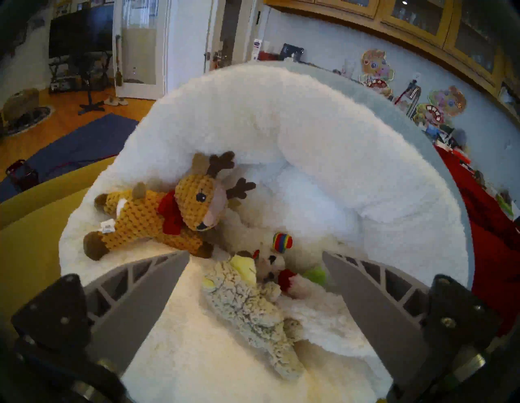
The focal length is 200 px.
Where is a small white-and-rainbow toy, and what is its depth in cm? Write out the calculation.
Location: (281, 242)
Endpoints: (272, 242), (292, 244)
Apparent span = sqrt((292 - 272)^2 + (244 - 242)^2) = 20 px
Physical span: about 3.2 cm
Depth = focal length * physical span / apparent span = 200 * 3.2 / 20 = 32.0 cm
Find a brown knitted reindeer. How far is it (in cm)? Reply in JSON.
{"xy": [158, 219], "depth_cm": 22.3}
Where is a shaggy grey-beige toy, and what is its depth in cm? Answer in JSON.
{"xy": [247, 307], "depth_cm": 18.0}
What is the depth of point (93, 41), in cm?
231.5
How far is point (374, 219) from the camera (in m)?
0.187
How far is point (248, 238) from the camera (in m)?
0.317
